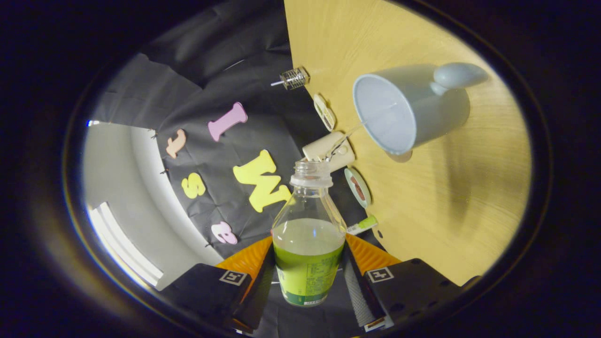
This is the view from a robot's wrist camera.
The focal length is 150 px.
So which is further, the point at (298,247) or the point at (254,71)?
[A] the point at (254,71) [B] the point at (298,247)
[A]
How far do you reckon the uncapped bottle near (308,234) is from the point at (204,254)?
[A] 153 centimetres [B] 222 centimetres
[A]
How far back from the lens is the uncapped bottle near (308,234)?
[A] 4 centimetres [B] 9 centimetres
[B]
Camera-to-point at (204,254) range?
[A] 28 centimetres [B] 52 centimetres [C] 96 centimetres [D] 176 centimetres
[C]
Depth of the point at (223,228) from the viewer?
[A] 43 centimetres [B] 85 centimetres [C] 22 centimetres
[B]
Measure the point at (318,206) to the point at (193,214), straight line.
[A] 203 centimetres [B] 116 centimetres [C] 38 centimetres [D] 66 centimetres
[B]
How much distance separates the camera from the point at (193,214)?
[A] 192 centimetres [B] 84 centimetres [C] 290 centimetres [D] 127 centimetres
[B]
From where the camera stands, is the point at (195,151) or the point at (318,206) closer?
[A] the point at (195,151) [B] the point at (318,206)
[B]
